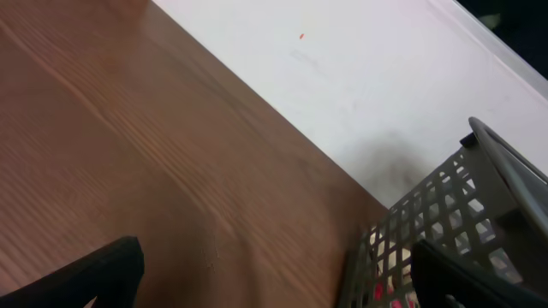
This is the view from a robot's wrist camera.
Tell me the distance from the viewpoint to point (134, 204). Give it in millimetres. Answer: It's about 324 mm away.
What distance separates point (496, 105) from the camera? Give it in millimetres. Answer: Close to 503 mm.
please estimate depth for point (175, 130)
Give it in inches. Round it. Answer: Around 17 in.
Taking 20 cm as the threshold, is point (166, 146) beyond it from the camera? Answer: Yes
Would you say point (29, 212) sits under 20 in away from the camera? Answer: Yes
